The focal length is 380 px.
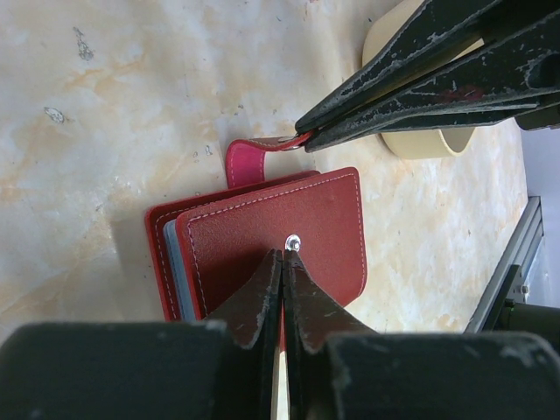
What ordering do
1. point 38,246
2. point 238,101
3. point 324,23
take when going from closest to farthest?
1. point 38,246
2. point 238,101
3. point 324,23

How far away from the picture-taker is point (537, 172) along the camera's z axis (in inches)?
25.49

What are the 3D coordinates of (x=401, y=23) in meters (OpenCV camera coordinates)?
(0.073, -0.112, 0.225)

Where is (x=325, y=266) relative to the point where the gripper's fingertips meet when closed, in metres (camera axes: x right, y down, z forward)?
(0.021, 0.007, 0.028)

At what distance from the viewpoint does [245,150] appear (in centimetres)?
16.7

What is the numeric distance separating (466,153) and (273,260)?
0.340 m

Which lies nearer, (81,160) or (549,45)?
(549,45)

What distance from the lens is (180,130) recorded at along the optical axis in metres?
0.149

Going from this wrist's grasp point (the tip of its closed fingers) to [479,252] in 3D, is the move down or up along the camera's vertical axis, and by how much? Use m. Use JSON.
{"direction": "down", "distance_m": 0.029}

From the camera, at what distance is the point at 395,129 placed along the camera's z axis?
0.146 meters

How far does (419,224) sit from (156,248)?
0.235 meters

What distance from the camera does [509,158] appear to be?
1.728 ft

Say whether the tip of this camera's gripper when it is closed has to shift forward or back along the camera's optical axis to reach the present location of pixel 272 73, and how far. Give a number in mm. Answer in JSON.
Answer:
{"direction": "forward", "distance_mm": 38}

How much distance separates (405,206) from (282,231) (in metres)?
0.168

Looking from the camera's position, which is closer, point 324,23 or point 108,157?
point 108,157

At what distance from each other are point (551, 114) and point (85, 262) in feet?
0.543

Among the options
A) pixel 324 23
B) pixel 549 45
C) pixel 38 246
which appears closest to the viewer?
pixel 549 45

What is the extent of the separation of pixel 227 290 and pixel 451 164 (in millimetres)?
301

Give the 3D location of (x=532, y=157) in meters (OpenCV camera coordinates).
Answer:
(0.433, -0.091, 0.641)

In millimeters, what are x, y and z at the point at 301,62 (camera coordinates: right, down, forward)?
(12, -79, 203)

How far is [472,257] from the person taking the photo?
1.330ft

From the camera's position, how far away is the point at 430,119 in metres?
0.141

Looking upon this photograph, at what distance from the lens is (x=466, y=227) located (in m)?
0.394

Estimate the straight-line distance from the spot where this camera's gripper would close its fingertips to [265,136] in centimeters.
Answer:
6.5

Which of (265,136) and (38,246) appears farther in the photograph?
(265,136)

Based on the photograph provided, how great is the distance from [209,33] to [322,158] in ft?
0.295

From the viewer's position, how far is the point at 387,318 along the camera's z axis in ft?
0.881
